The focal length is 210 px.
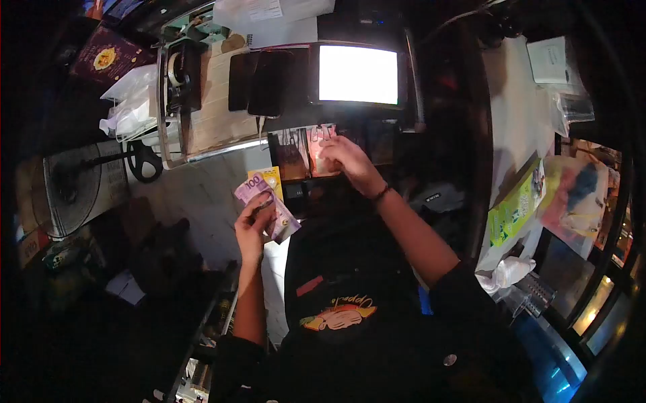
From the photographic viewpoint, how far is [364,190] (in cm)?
34.4

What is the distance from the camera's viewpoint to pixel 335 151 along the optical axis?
32.9 centimetres

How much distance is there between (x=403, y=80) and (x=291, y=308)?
0.57 m

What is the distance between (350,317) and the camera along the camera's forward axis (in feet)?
0.80

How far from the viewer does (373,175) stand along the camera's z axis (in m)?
0.33

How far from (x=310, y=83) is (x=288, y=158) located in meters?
0.19

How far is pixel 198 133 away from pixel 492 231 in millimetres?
787

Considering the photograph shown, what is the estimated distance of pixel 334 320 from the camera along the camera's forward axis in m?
0.24

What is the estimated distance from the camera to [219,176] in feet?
3.62

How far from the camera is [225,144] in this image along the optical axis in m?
0.48

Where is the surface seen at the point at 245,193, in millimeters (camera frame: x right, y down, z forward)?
(-174, -16, 393)

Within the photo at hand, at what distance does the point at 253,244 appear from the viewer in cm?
35.7

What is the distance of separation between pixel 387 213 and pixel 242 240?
0.880ft

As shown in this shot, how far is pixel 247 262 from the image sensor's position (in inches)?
13.97

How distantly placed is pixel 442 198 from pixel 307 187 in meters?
0.50

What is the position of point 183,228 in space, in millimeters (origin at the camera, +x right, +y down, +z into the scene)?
(-1088, 201, 1235)

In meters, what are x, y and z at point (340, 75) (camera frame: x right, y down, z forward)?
(0.019, -0.252, 0.361)
